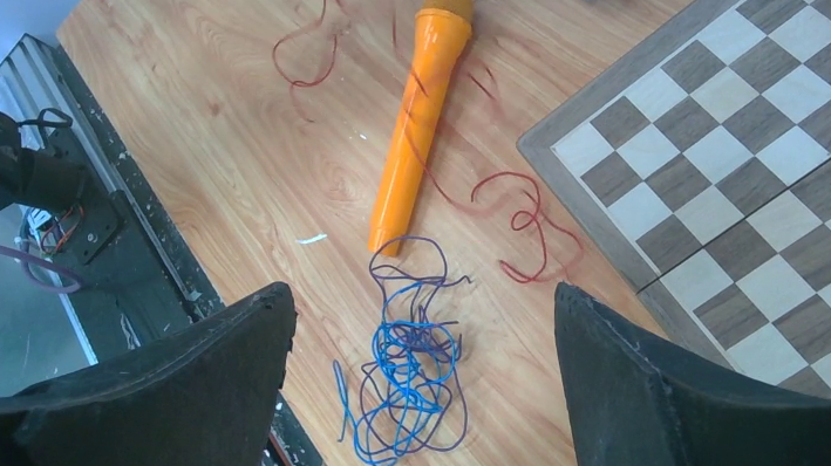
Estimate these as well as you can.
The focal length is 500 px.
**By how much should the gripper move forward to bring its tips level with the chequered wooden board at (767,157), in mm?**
about 163 mm

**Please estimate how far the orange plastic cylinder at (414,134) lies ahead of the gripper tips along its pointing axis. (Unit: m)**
about 0.247 m

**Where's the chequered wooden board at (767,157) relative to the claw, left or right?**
right

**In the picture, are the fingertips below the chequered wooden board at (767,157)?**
yes

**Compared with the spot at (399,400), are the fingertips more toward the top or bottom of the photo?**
top

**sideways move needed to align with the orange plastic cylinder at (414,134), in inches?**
left by 0.6 in

